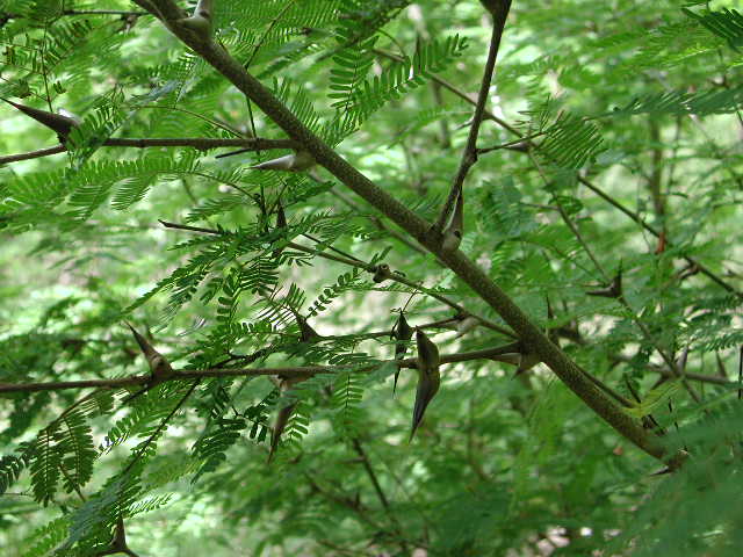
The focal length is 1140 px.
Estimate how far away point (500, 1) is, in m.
0.342
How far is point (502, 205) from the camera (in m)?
0.524
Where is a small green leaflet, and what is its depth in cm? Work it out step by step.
Position in the image: (655, 398)
Edge pixels: (629, 414), (680, 380)
Span in the image = √((680 - 629)² + (414 - 380)²) = 61 px
Real span ≈ 2.3 cm
Depth = focal length × real span / span in the image = 1140 × 2.3 / 61 = 43.0 cm
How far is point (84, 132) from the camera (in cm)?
36.2
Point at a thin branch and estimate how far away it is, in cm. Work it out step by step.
Position in the image: (579, 178)
Edge pixels: (374, 49), (740, 293)
Span in the image = √((740 - 374)² + (293 - 49)²) = 440 px
Real span ≈ 21.1 cm
Depth = focal length × real span / span in the image = 1140 × 21.1 / 440 = 54.7 cm
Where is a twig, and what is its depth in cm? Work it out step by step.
Position in the image: (368, 269)
Edge pixels: (159, 221), (514, 335)
Span in the image = √((514 - 159)² + (335 - 221)²) = 373 px
Real span ≈ 13.5 cm
Depth = focal length × real span / span in the image = 1140 × 13.5 / 373 = 41.3 cm
